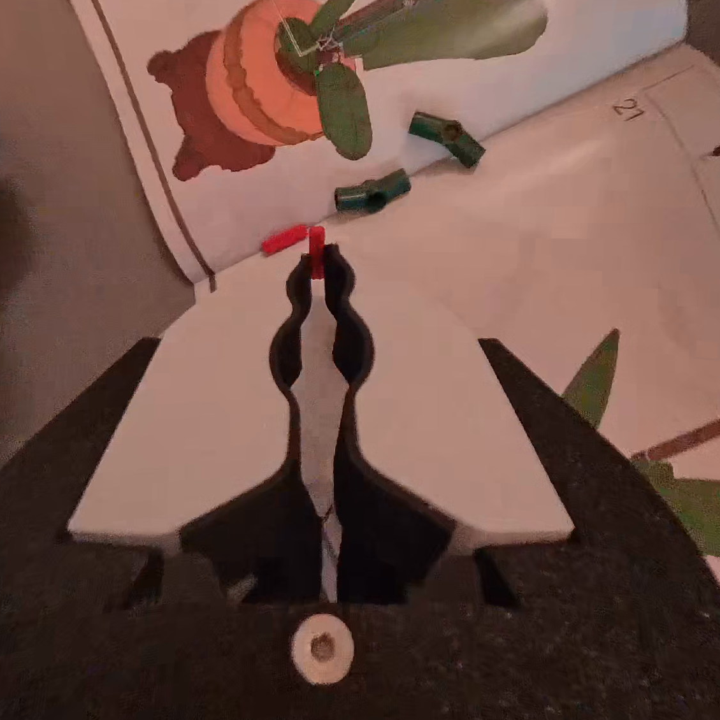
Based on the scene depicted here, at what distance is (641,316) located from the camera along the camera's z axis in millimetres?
164

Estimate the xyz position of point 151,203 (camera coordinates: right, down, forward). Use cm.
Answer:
(-7.4, -5.5, 16.9)

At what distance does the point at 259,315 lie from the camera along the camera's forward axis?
9.9cm

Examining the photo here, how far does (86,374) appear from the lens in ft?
0.582

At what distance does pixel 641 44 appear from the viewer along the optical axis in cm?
15.6

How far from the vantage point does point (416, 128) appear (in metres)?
0.156

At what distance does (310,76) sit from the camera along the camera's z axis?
163 millimetres

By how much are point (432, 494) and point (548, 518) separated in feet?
0.048

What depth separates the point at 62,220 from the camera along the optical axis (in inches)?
6.85

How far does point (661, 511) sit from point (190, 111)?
173 millimetres

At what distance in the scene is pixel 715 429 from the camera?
0.545 ft

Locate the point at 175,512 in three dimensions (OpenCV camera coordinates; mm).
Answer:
(-24, 19, 67)

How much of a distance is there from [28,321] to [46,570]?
0.490 feet

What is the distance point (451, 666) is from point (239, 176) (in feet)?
0.505

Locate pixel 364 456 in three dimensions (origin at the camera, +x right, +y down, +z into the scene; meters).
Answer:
(0.000, 0.013, 0.075)

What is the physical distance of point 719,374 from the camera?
16.5cm
